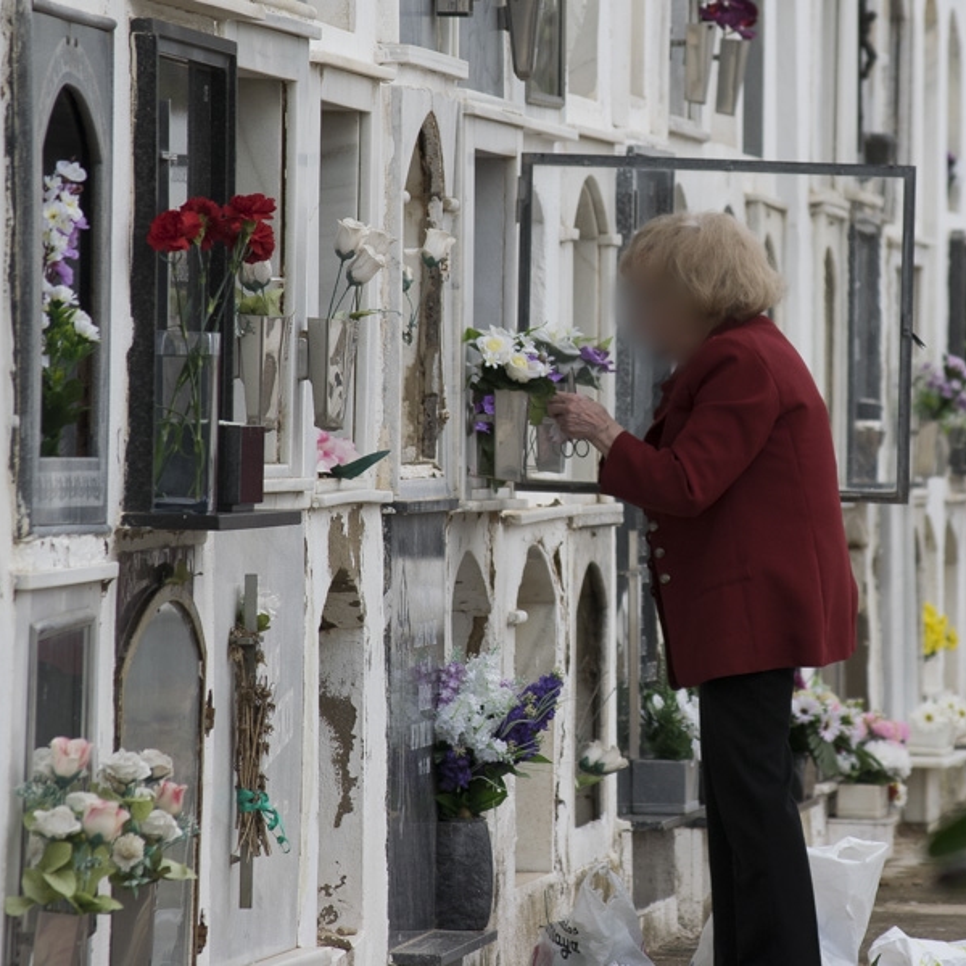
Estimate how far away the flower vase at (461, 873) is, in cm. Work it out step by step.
Opposite edges: (464, 818), (464, 931)
Physical span ≈ 32.6 cm
Apparent span = 931 − 818 = 113 px
Focal length ≈ 5200 px
Depth = focal length × physical span ÷ apparent span = 5200 × 32.6 ÷ 113 = 1500.2 cm
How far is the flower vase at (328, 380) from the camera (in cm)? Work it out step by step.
Opposite edges: (331, 317), (331, 431)
Physical span ≈ 28.4 cm
Apparent span = 431 − 317 = 114 px
Depth = focal length × physical span ÷ apparent span = 5200 × 28.4 ÷ 114 = 1295.4 cm
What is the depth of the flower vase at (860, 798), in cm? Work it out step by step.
Opposite edges: (834, 803), (894, 805)
Physical span ≈ 28.0 cm
Apparent span = √((894 − 834)² + (805 − 803)²) = 60 px
Depth = focal length × physical span ÷ apparent span = 5200 × 28.0 ÷ 60 = 2426.7 cm
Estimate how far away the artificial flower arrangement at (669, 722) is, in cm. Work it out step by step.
Opposite edges: (665, 686), (665, 760)
Physical span ≈ 28.2 cm
Apparent span = 760 − 686 = 74 px
Depth = focal length × physical span ÷ apparent span = 5200 × 28.2 ÷ 74 = 1981.6 cm
